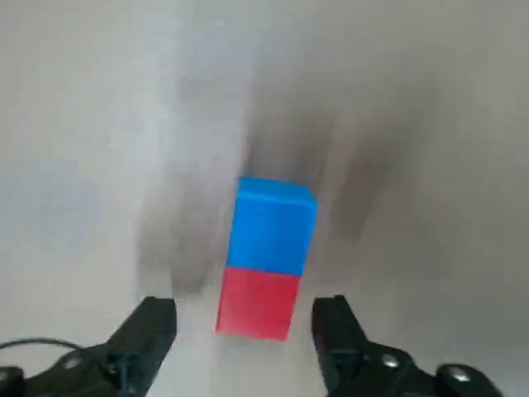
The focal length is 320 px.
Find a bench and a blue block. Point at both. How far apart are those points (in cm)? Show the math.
Bench: pixel (82, 124), depth ≈ 15.8 cm
Blue block: pixel (275, 222), depth ≈ 13.7 cm
Offset across the image ≈ 10.7 cm
Depth offset = 15.8 − 13.7 = 2.1 cm
Distance = √(offset across the image² + depth offset²) = √(10.7² + 2.1²) = 10.9 cm
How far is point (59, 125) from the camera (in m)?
0.16
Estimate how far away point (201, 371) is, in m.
0.20
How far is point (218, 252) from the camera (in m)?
0.18
